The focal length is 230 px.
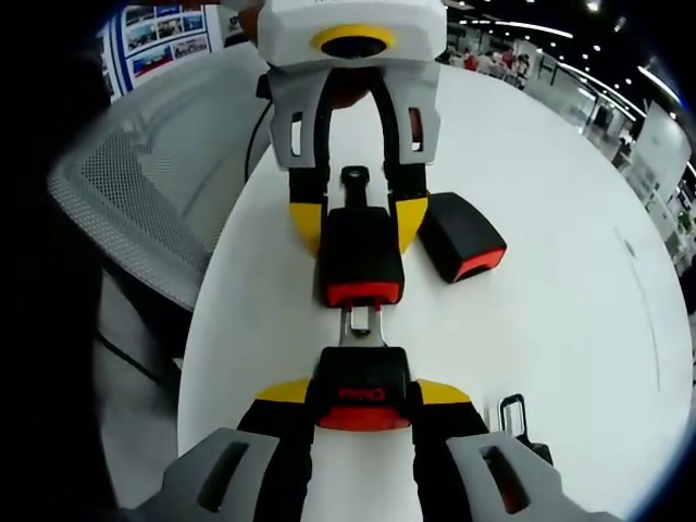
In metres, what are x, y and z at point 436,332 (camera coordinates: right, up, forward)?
(0.055, -0.042, 0.144)

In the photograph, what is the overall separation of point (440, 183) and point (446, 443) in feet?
0.78

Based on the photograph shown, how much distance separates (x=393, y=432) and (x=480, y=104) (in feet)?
2.25

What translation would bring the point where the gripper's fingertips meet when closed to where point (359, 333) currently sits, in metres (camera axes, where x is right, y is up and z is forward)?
(-0.001, 0.022, 0.015)

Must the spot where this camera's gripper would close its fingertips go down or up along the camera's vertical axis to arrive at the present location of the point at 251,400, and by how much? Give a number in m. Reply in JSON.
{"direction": "down", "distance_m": 0.023}

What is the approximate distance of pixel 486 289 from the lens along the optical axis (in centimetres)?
15.8

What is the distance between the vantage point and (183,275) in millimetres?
161

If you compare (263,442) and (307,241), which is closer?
(263,442)

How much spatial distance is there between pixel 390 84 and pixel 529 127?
57.4 centimetres

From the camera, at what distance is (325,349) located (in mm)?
123

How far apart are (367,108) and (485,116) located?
27.2 centimetres

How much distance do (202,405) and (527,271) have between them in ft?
0.93

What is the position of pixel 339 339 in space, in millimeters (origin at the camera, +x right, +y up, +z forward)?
(-9, -45, 142)

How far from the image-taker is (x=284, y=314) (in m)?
0.15

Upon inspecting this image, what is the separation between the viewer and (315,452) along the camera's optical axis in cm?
10.4

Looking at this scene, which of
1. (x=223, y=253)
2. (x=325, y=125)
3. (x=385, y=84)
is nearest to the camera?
(x=385, y=84)

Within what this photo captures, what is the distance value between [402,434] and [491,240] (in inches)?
5.62

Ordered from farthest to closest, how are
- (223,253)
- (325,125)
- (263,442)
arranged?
(223,253)
(325,125)
(263,442)

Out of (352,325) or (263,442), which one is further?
(352,325)

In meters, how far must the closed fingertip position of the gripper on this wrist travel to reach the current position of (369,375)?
0.02

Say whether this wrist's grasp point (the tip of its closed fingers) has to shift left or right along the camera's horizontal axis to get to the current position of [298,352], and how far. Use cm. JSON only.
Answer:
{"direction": "left", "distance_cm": 4.0}

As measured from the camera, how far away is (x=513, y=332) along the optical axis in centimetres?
13.8

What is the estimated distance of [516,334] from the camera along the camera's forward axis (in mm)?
137

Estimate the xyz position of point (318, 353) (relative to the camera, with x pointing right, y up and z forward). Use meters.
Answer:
(-0.023, -0.054, 0.139)

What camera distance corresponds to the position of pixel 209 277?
0.557ft

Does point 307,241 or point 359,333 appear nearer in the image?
point 359,333

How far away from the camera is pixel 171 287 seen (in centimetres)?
14.7
